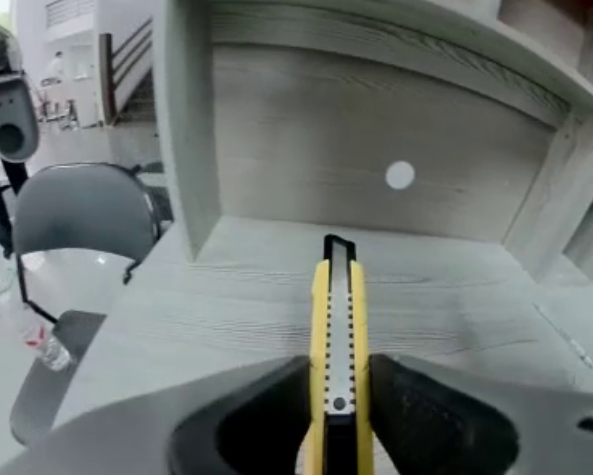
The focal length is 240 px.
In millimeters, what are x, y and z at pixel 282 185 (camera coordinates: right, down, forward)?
(-24, -87, 409)

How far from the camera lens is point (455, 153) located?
0.349 m

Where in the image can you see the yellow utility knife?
(337, 306)

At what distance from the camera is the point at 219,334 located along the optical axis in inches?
9.88

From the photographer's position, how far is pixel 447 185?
38.4cm

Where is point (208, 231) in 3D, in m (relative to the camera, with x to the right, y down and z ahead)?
(-0.140, -0.010, 0.384)

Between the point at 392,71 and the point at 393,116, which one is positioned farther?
the point at 393,116

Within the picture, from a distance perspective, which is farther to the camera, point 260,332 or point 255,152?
point 255,152

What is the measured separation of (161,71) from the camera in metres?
0.199

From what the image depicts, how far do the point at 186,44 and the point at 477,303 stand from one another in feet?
1.668

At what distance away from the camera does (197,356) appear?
227mm

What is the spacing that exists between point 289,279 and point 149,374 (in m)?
0.196

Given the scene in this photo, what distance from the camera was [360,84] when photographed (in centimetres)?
30.8

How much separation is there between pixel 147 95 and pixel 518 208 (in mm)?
4307

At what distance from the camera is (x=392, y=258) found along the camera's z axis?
0.373 meters

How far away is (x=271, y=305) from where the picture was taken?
287 millimetres

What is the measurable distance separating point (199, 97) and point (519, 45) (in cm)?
38.0

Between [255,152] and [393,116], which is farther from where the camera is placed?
[255,152]
